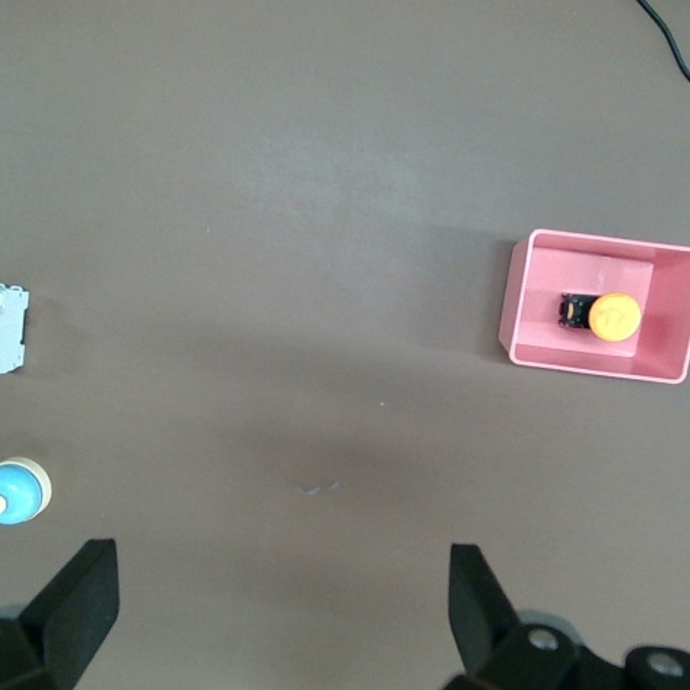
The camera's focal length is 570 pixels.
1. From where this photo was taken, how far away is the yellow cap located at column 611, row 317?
Roughly 44 cm.
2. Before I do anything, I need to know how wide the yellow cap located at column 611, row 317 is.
Roughly 4 cm.
